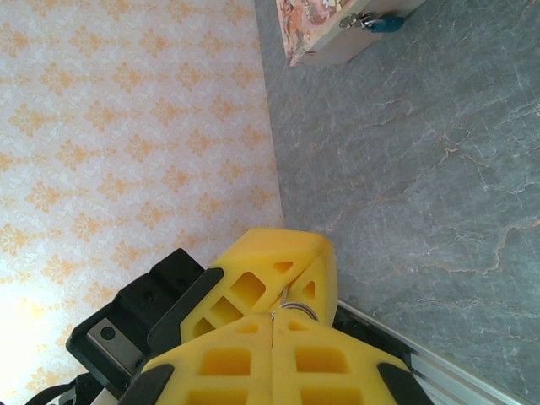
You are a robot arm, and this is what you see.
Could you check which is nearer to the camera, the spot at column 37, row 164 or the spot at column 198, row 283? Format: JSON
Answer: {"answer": "spot at column 198, row 283"}
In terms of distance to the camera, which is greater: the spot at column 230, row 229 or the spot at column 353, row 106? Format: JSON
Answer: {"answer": "spot at column 230, row 229"}
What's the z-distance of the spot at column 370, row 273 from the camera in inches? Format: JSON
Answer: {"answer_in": 19.4}
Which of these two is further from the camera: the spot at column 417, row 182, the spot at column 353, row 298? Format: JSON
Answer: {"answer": "spot at column 353, row 298"}
